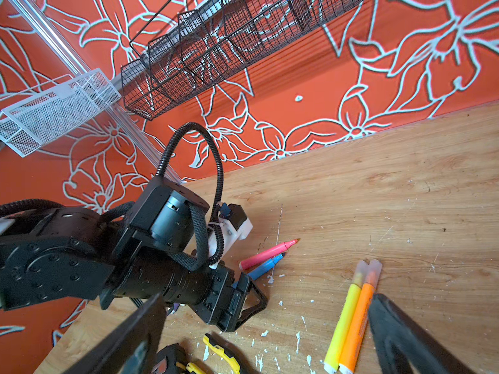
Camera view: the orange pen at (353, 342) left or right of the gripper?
Confirmed: right.
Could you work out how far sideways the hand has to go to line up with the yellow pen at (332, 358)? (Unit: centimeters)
Best guess: 7.7 cm right.
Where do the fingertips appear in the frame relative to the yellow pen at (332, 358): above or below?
The fingertips appear above the yellow pen at (332, 358) in the frame.
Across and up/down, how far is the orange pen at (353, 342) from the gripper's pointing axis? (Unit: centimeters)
The gripper should go 10.2 cm right and 17.7 cm down.
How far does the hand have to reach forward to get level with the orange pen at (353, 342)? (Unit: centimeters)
8.0 cm or so.
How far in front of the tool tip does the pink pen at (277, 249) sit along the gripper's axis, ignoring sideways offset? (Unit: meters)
Approximately 0.240 m.
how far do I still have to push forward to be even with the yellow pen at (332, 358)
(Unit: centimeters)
7.2 cm along the approach axis.
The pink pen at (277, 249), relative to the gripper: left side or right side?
Confirmed: right.
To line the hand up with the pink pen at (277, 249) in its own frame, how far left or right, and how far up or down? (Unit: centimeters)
In the gripper frame, pointing the fingers straight at the pink pen at (277, 249) calls for a shift of 2.3 cm right and 19.4 cm down.
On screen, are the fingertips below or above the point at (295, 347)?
In the picture, the fingertips are above the point at (295, 347).
